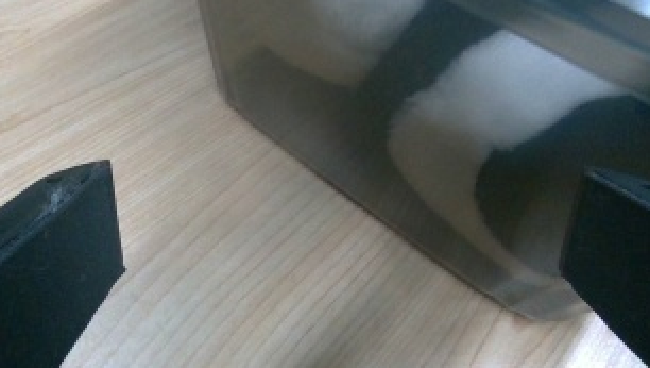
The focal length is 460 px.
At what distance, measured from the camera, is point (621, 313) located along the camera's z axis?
8.0 cm

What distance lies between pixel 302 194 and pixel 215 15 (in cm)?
8.3

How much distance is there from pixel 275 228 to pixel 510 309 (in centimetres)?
9.9

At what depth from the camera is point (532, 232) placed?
0.14 m

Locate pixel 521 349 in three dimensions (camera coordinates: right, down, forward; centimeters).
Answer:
(7.4, 6.3, 18.1)

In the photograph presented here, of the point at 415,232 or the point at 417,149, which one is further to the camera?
the point at 415,232

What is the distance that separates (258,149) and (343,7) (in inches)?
3.98

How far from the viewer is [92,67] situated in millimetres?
233

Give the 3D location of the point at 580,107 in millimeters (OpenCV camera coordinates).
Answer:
(55, -17, 102)

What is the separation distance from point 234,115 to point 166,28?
7.7 cm

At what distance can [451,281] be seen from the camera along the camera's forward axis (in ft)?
0.63

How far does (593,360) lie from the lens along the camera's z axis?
0.599 feet

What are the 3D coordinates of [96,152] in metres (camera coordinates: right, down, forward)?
(-0.105, -0.015, 0.206)

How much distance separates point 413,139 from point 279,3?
0.202 feet

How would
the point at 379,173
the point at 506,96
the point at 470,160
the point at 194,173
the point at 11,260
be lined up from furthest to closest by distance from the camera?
the point at 194,173, the point at 379,173, the point at 470,160, the point at 506,96, the point at 11,260

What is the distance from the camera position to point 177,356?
0.538ft

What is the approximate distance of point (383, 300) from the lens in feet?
0.60

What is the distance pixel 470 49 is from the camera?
11.1 cm

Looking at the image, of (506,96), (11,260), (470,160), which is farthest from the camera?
(470,160)

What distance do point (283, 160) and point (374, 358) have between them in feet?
0.31

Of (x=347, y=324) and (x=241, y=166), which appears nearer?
(x=347, y=324)

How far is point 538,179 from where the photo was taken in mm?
127

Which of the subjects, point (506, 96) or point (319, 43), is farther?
point (319, 43)
